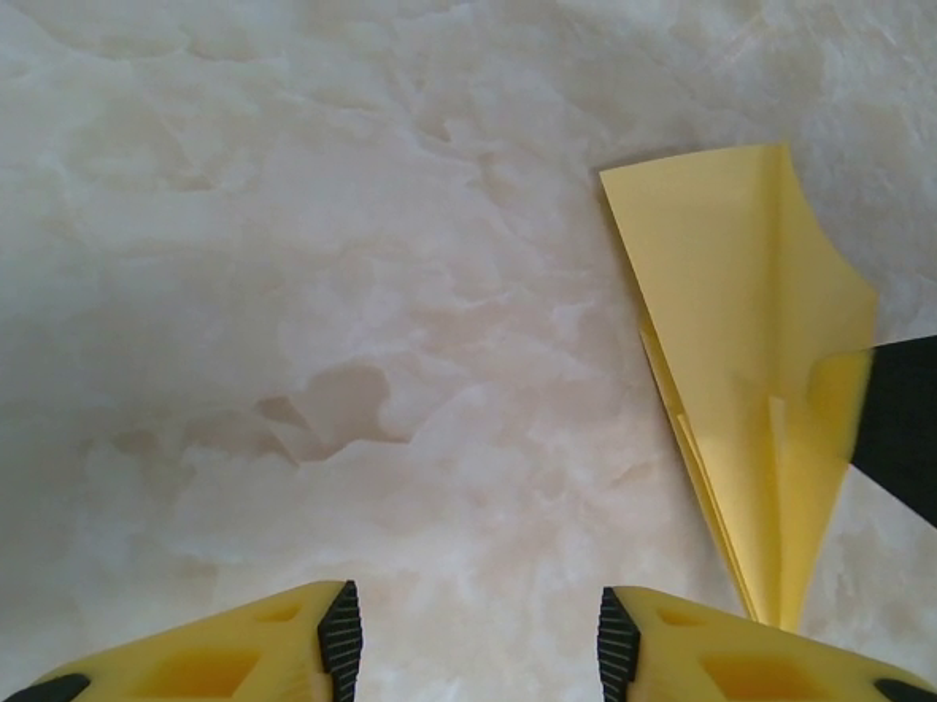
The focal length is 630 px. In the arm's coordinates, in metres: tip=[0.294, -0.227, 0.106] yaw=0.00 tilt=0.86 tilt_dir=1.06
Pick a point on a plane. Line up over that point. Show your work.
Plane: at (756, 366)
Where the gripper would land: (314, 588)
Offset right in the picture ≈ 0.174 m
Offset up in the picture ≈ 0.086 m
Picture right, in the arm's axes = (cos(yaw), sin(yaw)) = (cos(0.00), sin(0.00)) = (1.000, 0.000)
Picture up, in the arm's axes = (-sin(yaw), cos(yaw)) = (0.000, 1.000)
Move = offset right · picture right + offset up · picture up = 0.174 · (1.000, 0.000) + 0.086 · (0.000, 1.000) = (0.174, 0.086) m
Goal = tip + move = (0.294, -0.227) + (0.174, 0.086) = (0.468, -0.141) m
Length of the move = √(0.174² + 0.086²) = 0.194 m
Lined up to begin with (within 0.02 m)? 0.194 ≥ 0.02, so no
